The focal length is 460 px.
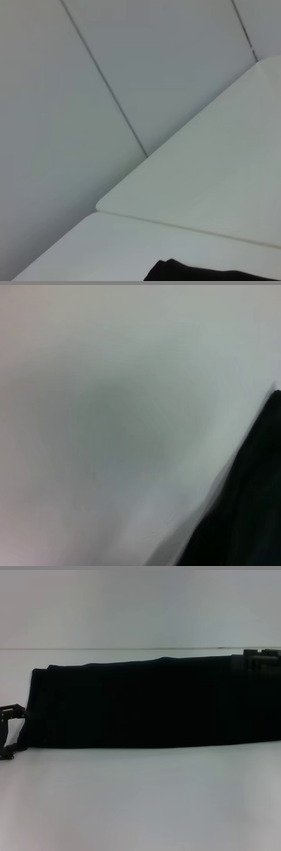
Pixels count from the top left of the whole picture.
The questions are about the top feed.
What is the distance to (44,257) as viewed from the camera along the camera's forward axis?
803 mm

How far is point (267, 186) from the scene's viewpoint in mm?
653

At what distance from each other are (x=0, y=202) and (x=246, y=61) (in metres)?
0.67

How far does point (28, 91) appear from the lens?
0.87 meters

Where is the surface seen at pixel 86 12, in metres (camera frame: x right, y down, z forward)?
(-0.105, -0.251, 0.924)

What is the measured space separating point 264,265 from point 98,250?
30.2 centimetres

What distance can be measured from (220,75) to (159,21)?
8.16 inches

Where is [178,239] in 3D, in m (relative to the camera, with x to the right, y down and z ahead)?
(0.053, 0.138, 0.644)

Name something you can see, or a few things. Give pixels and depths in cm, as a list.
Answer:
- counter (236,170): 73.6 cm

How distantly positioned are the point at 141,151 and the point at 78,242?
0.29 metres

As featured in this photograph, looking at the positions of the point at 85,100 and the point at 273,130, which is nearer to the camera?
the point at 273,130

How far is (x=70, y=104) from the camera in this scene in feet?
3.00

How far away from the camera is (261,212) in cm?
60.5

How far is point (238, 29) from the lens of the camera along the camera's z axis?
3.713 feet

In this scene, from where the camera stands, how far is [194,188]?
29.71 inches

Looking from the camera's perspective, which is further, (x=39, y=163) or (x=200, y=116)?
(x=200, y=116)

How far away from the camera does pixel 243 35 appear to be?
3.741ft

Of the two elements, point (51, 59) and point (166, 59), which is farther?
point (166, 59)
